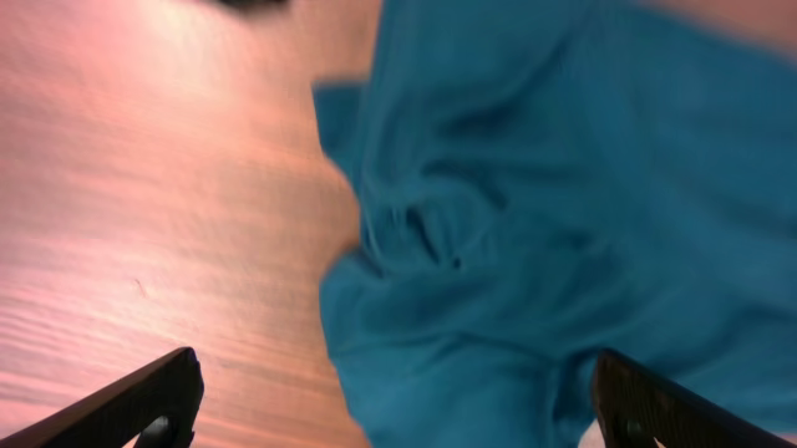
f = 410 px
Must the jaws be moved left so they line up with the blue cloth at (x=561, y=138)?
no

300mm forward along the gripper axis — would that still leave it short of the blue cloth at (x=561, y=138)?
no

